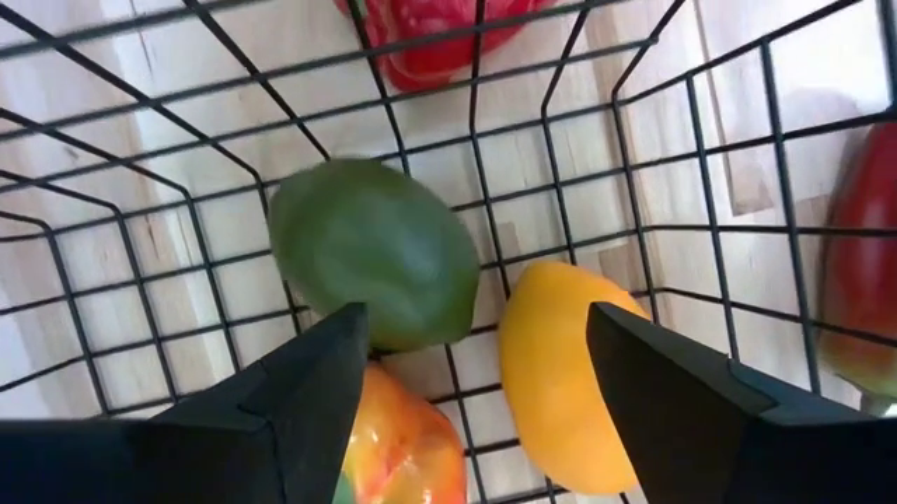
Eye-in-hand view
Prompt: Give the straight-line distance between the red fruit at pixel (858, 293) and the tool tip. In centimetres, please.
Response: Estimated at 15.3 cm.

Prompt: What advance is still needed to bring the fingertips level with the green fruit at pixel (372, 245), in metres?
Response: The green fruit at pixel (372, 245): 0.029 m.

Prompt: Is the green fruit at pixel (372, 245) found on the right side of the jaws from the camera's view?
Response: no

